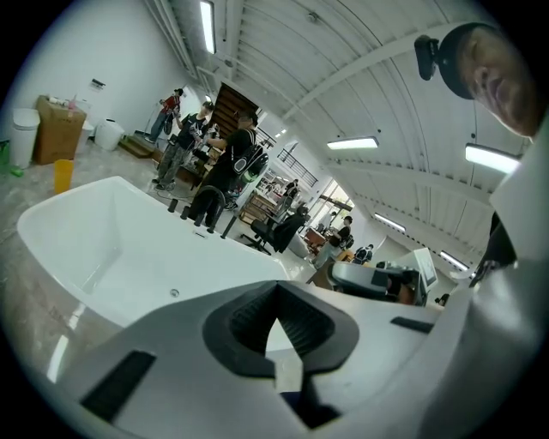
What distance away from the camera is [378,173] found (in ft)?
6.293

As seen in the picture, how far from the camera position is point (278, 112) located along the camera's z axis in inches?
93.97

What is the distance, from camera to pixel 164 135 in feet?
7.320

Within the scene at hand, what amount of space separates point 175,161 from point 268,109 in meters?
2.148

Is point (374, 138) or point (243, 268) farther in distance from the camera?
point (374, 138)

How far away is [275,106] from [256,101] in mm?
443

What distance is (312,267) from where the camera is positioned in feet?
10.053

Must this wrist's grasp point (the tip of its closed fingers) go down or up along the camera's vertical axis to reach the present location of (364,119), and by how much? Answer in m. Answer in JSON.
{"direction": "up", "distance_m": 1.469}

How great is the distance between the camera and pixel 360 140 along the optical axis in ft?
4.793

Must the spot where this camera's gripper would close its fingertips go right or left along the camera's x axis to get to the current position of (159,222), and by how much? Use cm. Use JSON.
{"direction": "left", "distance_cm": 68.7}

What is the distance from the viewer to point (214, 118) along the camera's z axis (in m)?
2.988

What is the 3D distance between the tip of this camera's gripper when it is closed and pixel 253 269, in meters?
0.813

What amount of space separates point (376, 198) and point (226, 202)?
3.854 meters

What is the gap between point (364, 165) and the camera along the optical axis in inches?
85.21

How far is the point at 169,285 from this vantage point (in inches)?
25.95

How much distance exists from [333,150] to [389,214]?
95.04 inches

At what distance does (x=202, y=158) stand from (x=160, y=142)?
1.381 metres

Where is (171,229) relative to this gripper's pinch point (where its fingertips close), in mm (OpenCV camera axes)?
(-613, 9, 553)

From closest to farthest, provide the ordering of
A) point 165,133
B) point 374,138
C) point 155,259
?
point 155,259 < point 374,138 < point 165,133

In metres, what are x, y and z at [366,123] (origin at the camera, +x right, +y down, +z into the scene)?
(1.352, -1.384, 1.396)

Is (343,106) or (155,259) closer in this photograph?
(155,259)

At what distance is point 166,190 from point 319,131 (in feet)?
10.063

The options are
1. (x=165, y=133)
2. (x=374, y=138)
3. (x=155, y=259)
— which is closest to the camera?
(x=155, y=259)

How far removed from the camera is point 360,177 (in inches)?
109.84

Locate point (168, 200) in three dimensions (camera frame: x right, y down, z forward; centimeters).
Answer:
(-149.6, -26.9, 155.8)

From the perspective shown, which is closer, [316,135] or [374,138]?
[374,138]

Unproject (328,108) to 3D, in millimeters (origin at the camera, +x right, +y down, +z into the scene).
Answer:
(882, -1789, 1636)
